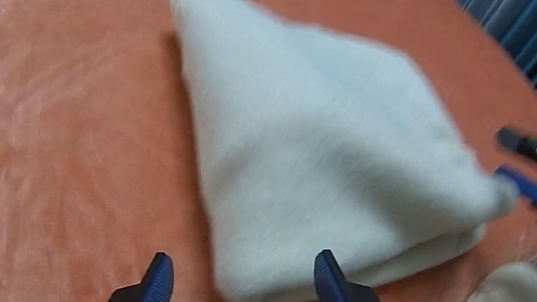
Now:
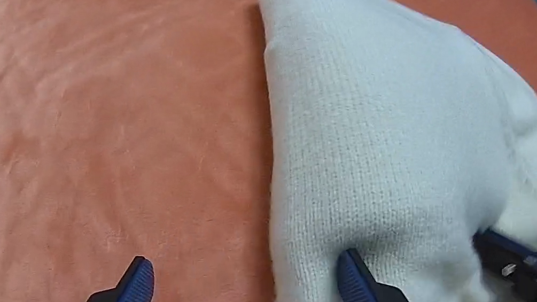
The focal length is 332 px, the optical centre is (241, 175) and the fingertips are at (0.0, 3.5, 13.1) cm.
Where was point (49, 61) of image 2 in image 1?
[23, 88]
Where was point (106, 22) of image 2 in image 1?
[65, 54]
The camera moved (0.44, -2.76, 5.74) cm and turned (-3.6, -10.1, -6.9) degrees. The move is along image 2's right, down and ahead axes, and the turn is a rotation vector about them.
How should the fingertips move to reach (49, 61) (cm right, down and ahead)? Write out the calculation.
Same point in image 1: (23, 88)
Lens distortion: too large to triangulate
Depth by eye ~ 19.8 cm
Right of the camera ~ -13.7 cm
Down from the camera ~ -8.1 cm
Offset = (right, down, depth) - fingertips = (-13.7, -8.1, 19.8) - (0.0, 3.5, 13.1) = (-13.7, -11.6, 6.7) cm
Between the fingers? no
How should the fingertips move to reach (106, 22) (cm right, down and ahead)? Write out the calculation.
Same point in image 1: (65, 54)
Lens distortion: too large to triangulate
Depth by eye ~ 22.4 cm
Right of the camera ~ -10.6 cm
Down from the camera ~ -12.0 cm
Offset = (right, down, depth) - fingertips = (-10.6, -12.0, 22.4) - (0.0, 3.5, 13.1) = (-10.6, -15.5, 9.3) cm
Between the fingers? no
